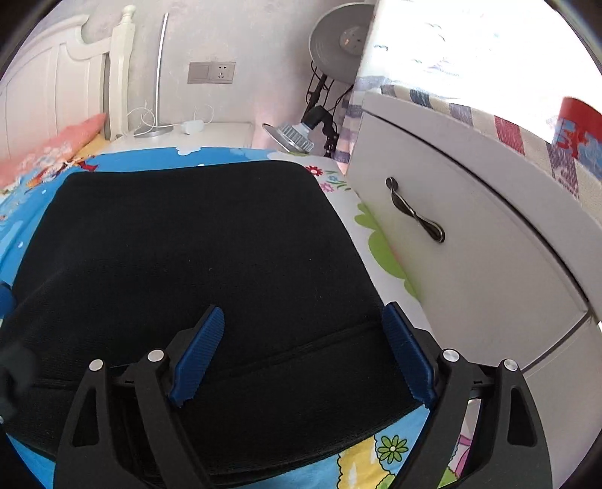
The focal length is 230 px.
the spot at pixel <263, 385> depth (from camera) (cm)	8.9
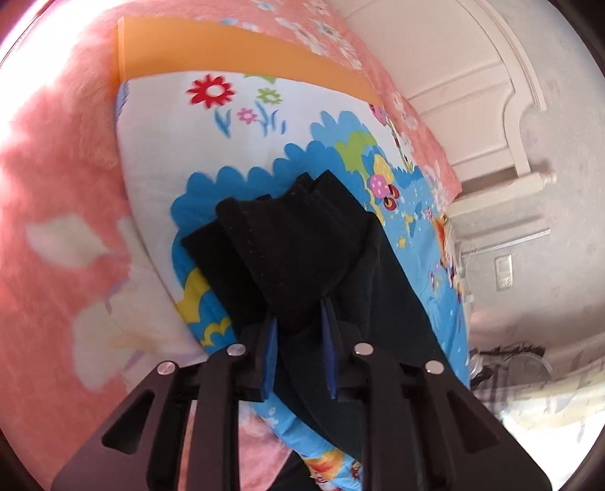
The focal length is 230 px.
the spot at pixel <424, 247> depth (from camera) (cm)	38.7
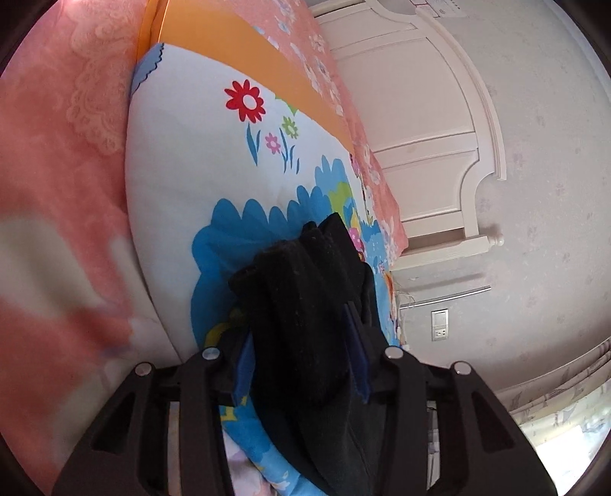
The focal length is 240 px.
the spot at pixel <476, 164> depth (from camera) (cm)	72.5
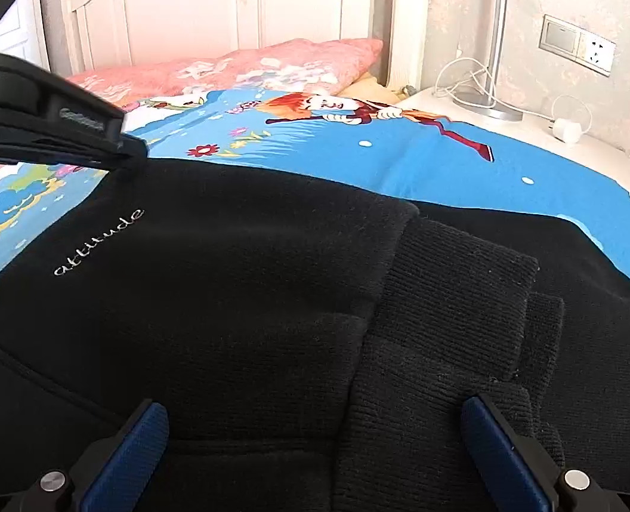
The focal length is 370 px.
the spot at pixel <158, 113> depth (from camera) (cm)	51.0
